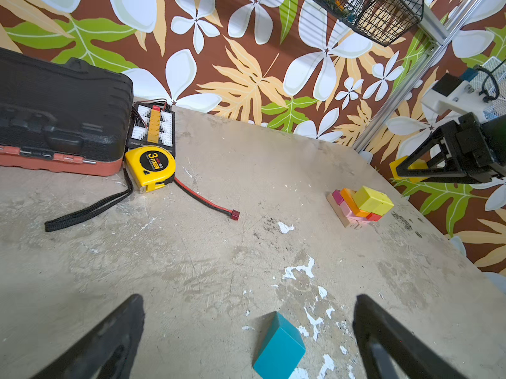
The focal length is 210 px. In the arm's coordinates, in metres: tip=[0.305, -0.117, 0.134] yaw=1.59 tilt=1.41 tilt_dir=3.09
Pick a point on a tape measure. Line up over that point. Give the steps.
Tape measure: at (150, 161)
Going straight down, the gripper lands: below the image
Offset right in the image ≈ -0.099 m
Offset up in the image ≈ 0.200 m
Image right, in the arm's axes = (cos(yaw), sin(yaw)) = (cos(1.59), sin(1.59)) = (-0.019, 1.000)
Image up, in the arm's axes = (-sin(yaw), cos(yaw)) = (-1.000, -0.019)
Move = offset right × image right + offset up × image up = -0.099 × (-0.019, 1.000) + 0.200 × (-1.000, -0.019) = (-0.198, -0.103) m
New position = tip + move = (0.305, -0.117) + (-0.198, -0.103) = (0.107, -0.220) m
Distance to move = √((-0.198)² + (-0.103)²) = 0.223 m
Lined up before moving (within 0.02 m)? 0.223 ≥ 0.02, so no
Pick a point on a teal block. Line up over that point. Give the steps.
Teal block: at (282, 348)
Going straight down, the gripper lands: below the image
Offset right in the image ≈ 0.078 m
Offset up in the image ≈ 0.027 m
Image right, in the arm's axes = (cos(yaw), sin(yaw)) = (cos(1.59), sin(1.59)) = (-0.019, 1.000)
Image up, in the arm's axes = (-sin(yaw), cos(yaw)) = (-1.000, -0.019)
Move = offset right × image right + offset up × image up = 0.078 × (-0.019, 1.000) + 0.027 × (-1.000, -0.019) = (-0.028, 0.077) m
New position = tip + move = (0.305, -0.117) + (-0.028, 0.077) = (0.277, -0.040) m
Distance to move = √((-0.028)² + 0.077²) = 0.082 m
Lined up before moving (within 0.02 m)? 0.082 ≥ 0.02, so no
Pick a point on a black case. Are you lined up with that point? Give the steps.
Black case: at (42, 107)
Going straight down, the gripper lands: below the image
Offset right in the image ≈ -0.208 m
Offset up in the image ≈ 0.184 m
Image right, in the arm's axes = (cos(yaw), sin(yaw)) = (cos(1.59), sin(1.59)) = (-0.019, 1.000)
Image up, in the arm's axes = (-sin(yaw), cos(yaw)) = (-1.000, -0.019)
Move = offset right × image right + offset up × image up = -0.208 × (-0.019, 1.000) + 0.184 × (-1.000, -0.019) = (-0.180, -0.211) m
New position = tip + move = (0.305, -0.117) + (-0.180, -0.211) = (0.125, -0.328) m
Distance to move = √((-0.180)² + (-0.211)²) = 0.277 m
Lined up (within 0.02 m)? 0.277 ≥ 0.02, so no
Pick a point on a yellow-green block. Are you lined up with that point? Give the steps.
Yellow-green block: at (373, 201)
Going straight down, the gripper lands: below the image
Offset right in the image ≈ 0.266 m
Offset up in the image ≈ 0.239 m
Image right, in the arm's axes = (cos(yaw), sin(yaw)) = (cos(1.59), sin(1.59)) = (-0.019, 1.000)
Image up, in the arm's axes = (-sin(yaw), cos(yaw)) = (-1.000, -0.019)
Move = offset right × image right + offset up × image up = 0.266 × (-0.019, 1.000) + 0.239 × (-1.000, -0.019) = (-0.244, 0.261) m
New position = tip + move = (0.305, -0.117) + (-0.244, 0.261) = (0.061, 0.144) m
Distance to move = √((-0.244)² + 0.261²) = 0.357 m
Lined up (within 0.02 m)? 0.357 ≥ 0.02, so no
